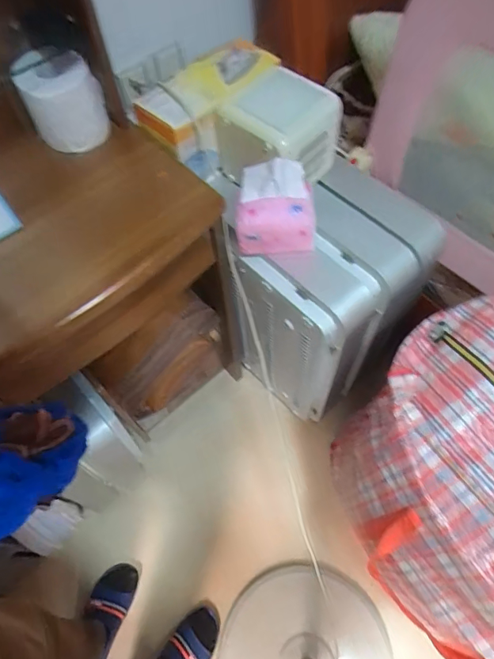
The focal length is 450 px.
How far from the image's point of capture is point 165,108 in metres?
0.78

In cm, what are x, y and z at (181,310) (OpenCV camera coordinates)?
(-13.2, -3.8, 90.1)

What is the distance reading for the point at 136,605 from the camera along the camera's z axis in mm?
1047

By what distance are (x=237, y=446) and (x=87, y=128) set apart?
84.5 centimetres

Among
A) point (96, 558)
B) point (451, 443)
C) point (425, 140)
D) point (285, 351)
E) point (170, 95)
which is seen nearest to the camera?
point (451, 443)

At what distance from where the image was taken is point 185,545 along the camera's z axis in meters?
1.13

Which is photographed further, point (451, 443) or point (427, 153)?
point (427, 153)

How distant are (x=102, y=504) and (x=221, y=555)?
0.33 metres

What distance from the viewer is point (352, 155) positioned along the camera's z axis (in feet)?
2.99

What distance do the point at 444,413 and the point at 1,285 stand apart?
690mm

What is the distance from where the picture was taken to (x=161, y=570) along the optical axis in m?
1.10

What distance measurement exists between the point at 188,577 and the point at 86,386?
549 millimetres

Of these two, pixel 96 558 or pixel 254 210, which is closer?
pixel 254 210

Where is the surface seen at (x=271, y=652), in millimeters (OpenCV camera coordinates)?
(55, 716, 990)

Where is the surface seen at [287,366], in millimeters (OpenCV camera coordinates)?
(94, 85, 1026)

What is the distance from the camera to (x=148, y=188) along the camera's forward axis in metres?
0.71

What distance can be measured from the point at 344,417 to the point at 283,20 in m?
0.93

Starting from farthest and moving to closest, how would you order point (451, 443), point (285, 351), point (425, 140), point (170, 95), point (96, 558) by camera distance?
point (96, 558) → point (285, 351) → point (425, 140) → point (170, 95) → point (451, 443)

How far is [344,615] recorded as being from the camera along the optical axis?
3.268 feet

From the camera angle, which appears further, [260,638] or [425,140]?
[260,638]

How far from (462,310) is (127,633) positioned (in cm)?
99.6

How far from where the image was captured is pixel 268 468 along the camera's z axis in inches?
46.81

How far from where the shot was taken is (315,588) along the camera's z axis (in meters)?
1.04
